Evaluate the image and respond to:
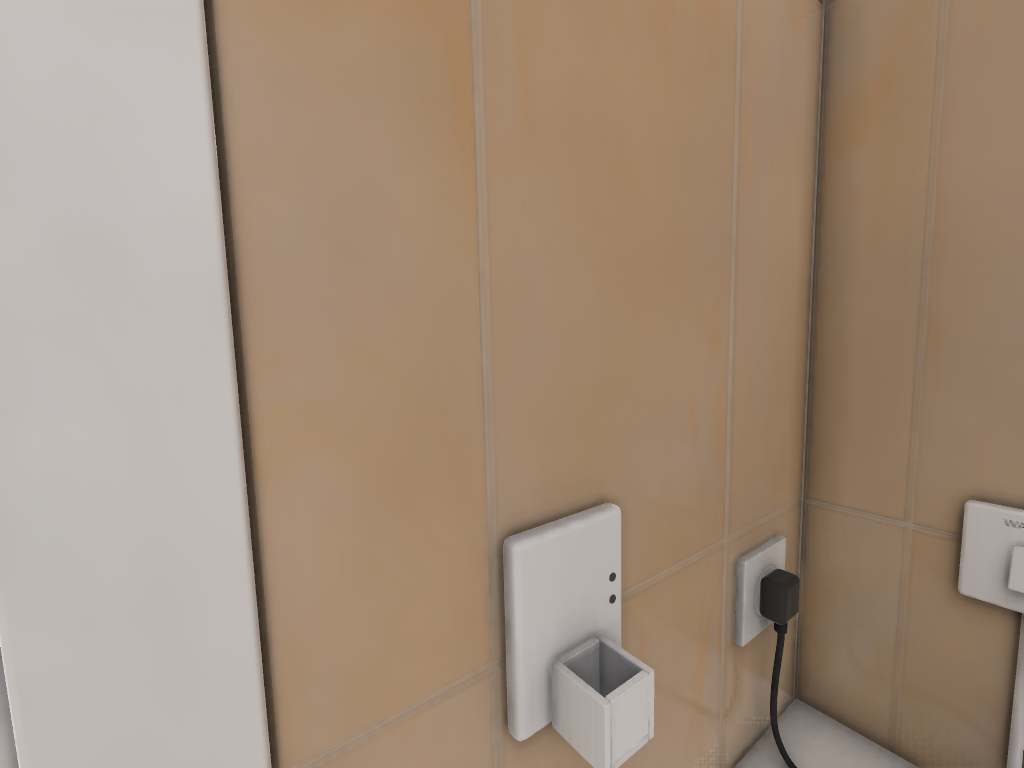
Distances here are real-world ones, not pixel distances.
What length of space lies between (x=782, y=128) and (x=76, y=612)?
1.844 feet

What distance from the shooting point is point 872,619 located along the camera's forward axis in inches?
18.20

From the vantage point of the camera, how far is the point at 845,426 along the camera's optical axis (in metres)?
0.467

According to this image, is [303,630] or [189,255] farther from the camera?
[303,630]

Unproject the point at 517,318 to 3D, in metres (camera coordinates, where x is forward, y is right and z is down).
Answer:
(0.254, 0.003, -0.036)

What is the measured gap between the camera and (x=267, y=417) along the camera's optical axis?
7.22 inches

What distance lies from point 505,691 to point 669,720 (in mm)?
195

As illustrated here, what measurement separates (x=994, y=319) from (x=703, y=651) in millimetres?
367

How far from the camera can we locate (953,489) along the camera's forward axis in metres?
0.405

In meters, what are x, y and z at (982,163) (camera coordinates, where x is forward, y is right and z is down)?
(0.375, 0.384, -0.180)

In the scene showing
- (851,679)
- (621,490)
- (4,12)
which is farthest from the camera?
(851,679)

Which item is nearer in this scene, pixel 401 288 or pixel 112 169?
pixel 112 169

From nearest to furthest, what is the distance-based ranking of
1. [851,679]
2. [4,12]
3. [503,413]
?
[4,12], [503,413], [851,679]

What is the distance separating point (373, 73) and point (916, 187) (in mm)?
471

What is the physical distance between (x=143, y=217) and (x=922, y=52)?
58.5 cm

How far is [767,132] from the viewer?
40.3 cm

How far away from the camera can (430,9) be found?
212 millimetres

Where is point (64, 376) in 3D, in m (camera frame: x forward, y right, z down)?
(0.142, -0.138, -0.002)

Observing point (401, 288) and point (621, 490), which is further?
point (621, 490)

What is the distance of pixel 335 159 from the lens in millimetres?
192

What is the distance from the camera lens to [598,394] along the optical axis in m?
0.297

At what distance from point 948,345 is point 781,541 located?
22.8cm

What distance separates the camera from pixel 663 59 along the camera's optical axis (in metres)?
0.312
